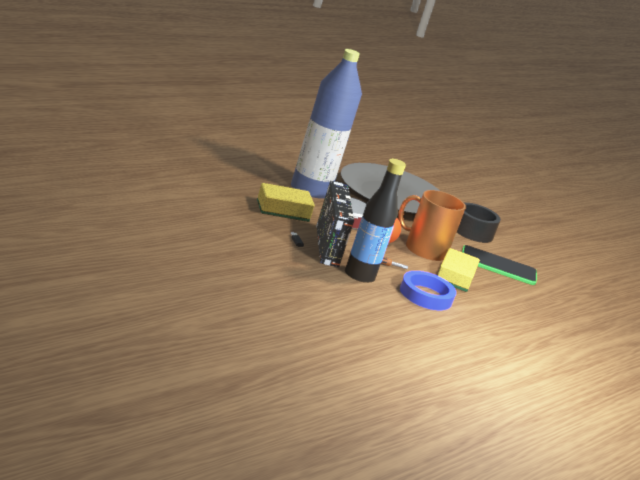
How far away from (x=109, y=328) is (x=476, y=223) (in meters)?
0.96

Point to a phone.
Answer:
(502, 265)

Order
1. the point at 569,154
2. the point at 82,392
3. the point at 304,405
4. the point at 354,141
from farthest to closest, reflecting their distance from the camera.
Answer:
the point at 569,154, the point at 354,141, the point at 304,405, the point at 82,392

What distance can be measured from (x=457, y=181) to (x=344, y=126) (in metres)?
0.50

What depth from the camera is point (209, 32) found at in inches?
127.77

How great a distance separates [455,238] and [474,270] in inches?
8.66

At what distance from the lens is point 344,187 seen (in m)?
2.16

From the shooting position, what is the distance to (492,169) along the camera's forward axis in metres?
2.85

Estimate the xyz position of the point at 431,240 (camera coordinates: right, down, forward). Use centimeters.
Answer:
(22.0, 0.1, 220.5)

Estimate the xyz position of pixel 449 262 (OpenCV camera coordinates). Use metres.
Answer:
(0.250, 0.043, 2.150)

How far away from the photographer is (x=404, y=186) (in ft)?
8.32

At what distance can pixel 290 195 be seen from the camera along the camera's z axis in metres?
2.21

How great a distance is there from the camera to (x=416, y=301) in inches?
79.65

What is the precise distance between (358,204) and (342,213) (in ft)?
0.80

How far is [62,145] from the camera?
7.279ft

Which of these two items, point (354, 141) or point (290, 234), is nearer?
point (290, 234)

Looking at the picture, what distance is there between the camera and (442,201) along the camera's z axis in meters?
2.26

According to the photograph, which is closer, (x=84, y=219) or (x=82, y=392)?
(x=82, y=392)
